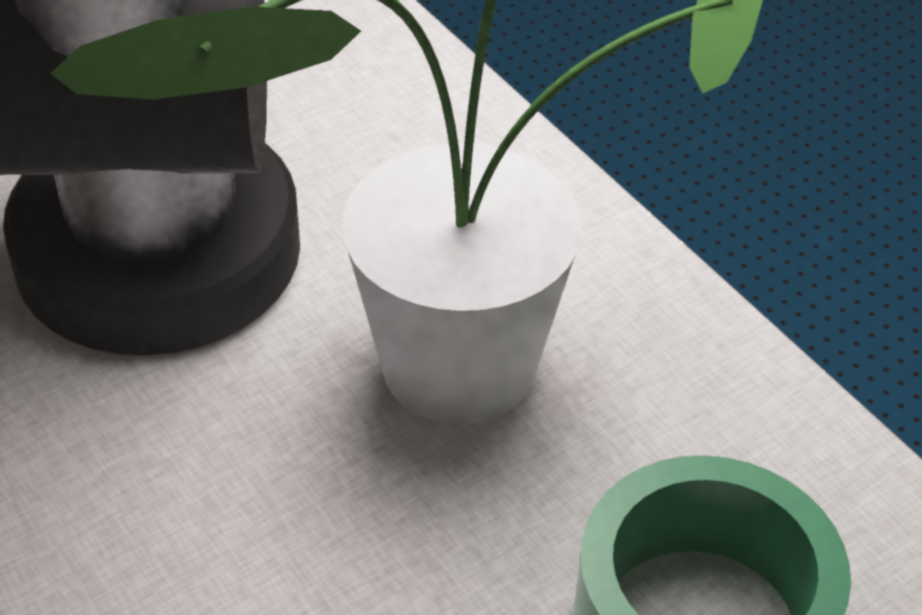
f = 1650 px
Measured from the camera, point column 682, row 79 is 203 cm away.
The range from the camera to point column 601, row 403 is 72 cm.
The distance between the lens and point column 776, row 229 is 185 cm.
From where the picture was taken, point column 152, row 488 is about 69 cm away.
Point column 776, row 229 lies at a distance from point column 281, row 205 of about 118 cm.
